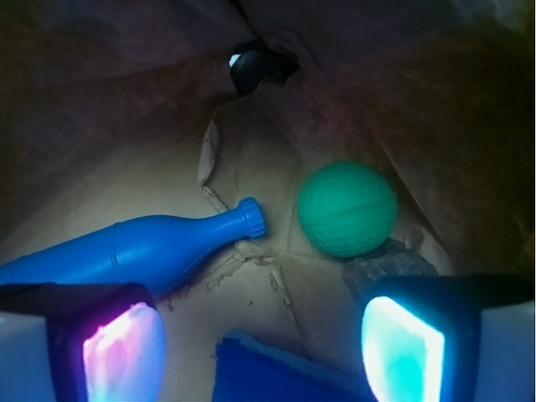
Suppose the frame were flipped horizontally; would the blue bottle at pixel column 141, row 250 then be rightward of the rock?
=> yes
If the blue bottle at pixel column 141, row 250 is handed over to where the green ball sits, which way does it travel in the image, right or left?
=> right
